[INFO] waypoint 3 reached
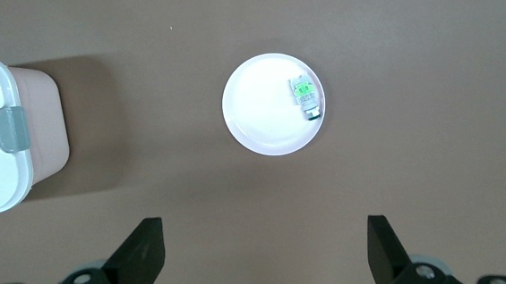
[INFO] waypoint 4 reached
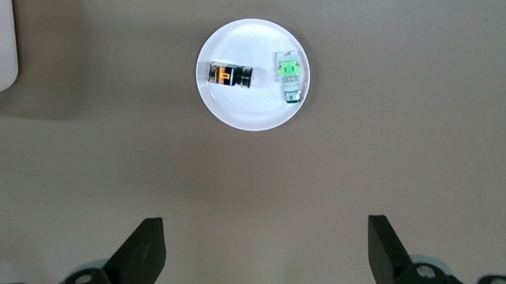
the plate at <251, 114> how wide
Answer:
0.185 metres
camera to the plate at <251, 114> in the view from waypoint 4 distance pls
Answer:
Roughly 0.589 metres.
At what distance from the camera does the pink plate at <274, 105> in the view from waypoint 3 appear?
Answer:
Approximately 0.634 metres.
